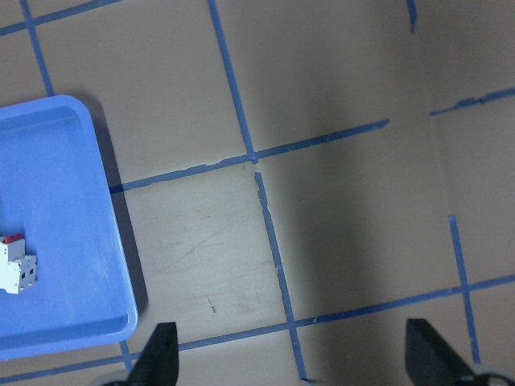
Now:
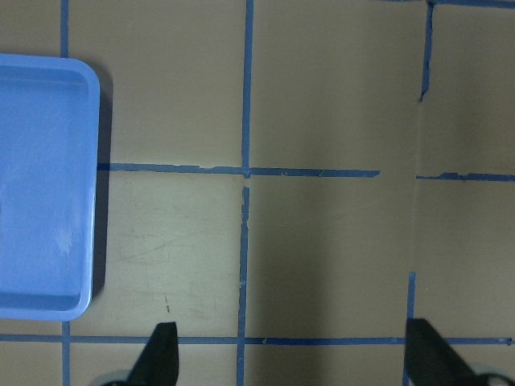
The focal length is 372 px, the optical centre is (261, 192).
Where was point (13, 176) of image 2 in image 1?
[39, 219]
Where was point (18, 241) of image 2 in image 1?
[61, 278]
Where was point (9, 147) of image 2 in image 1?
[28, 194]
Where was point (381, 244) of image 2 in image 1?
[411, 194]
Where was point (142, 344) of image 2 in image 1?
[199, 348]
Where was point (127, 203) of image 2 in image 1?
[148, 218]
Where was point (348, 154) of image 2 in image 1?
[351, 112]
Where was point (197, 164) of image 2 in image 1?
[203, 163]
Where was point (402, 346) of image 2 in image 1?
[460, 293]
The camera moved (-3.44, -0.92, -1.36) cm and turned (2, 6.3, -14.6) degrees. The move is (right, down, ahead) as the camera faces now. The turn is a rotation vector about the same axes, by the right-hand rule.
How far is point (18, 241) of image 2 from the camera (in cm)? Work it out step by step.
In image 1: (61, 278)
Lens distortion: small
Corrected for the turn = (61, 278) rotated by (-2, -6.3, 14.6) degrees = (-15, 235)
Parallax in x = -15 - 18 = -33 px
Pixels from centre = -15 - 261 = -276 px
Depth = (focal length * move right - pixels from centre * move ahead) / parallax = (372 * (-3.44) - (-276) * (-1.36)) / (-33) = (-1279.68 - 375.36) / (-33) = -1655.04 / (-33) = 50.2 cm
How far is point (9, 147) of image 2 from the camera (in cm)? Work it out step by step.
In image 1: (28, 194)
Lens distortion: small
Corrected for the turn = (28, 194) rotated by (-2, -6.3, 14.6) degrees = (-26, 139)
Parallax in x = -26 - 9 = -35 px
Pixels from centre = -26 - 261 = -287 px
Depth = (focal length * move right - pixels from centre * move ahead) / parallax = (372 * (-3.44) - (-287) * (-1.36)) / (-35) = (-1279.68 - 390.32) / (-35) = -1670 / (-35) = 47.7 cm
